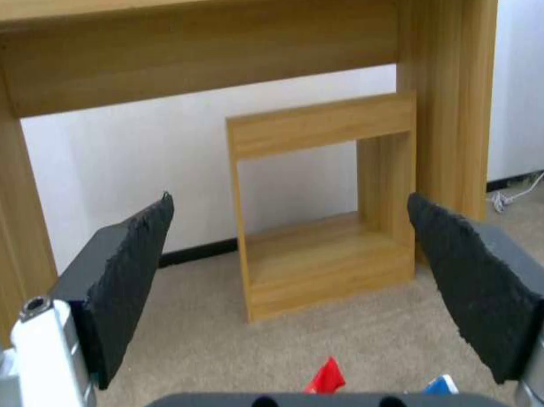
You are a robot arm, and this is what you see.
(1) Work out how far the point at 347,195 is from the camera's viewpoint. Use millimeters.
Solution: 1439
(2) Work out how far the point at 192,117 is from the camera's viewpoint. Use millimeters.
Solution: 1258
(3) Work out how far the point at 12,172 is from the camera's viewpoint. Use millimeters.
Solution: 840
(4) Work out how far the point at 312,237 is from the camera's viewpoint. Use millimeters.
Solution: 1157
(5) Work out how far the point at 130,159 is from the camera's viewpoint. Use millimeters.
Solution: 1236
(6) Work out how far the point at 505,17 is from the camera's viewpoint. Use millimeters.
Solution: 1420
